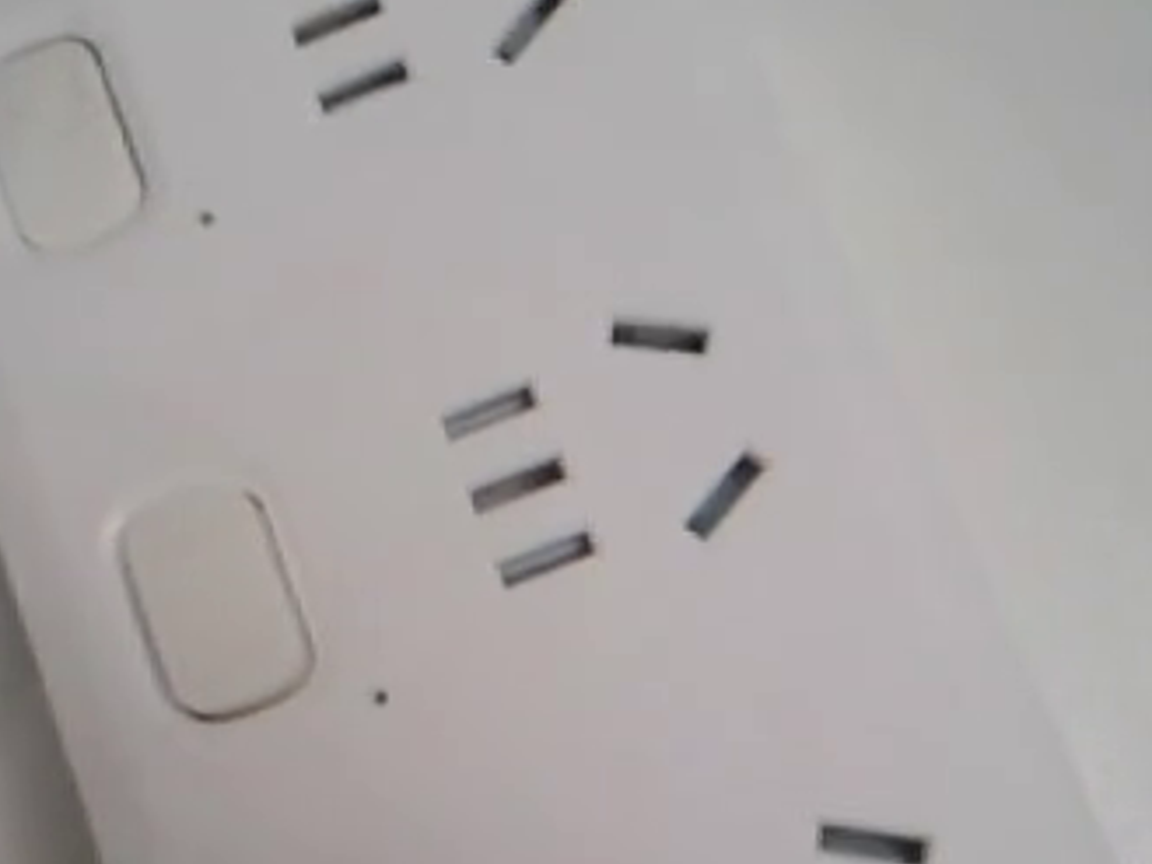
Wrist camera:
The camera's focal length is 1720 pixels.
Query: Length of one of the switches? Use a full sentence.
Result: Taking its longest dimension, one of the switches measures about 2 cm.
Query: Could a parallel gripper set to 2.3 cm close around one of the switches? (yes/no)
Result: Yes.
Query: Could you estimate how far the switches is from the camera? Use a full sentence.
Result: The distance between the lens and the switches is 14 cm.
